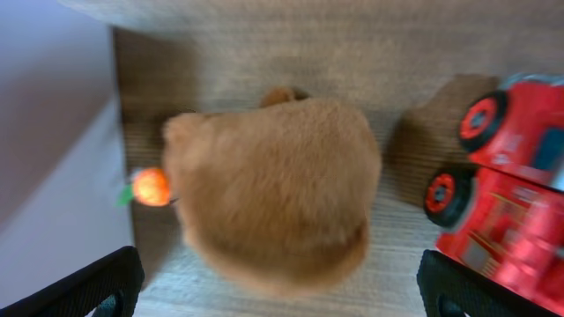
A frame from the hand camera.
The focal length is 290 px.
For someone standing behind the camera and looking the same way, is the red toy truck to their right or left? Right
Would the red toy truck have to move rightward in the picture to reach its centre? No
